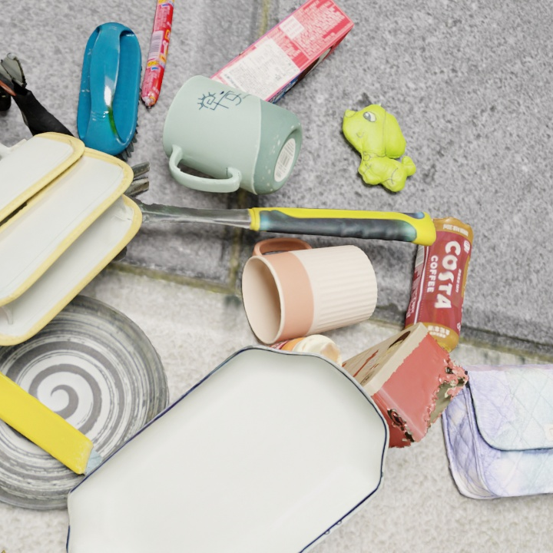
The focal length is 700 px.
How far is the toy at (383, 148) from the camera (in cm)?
79.8
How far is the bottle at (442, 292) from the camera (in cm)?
74.6
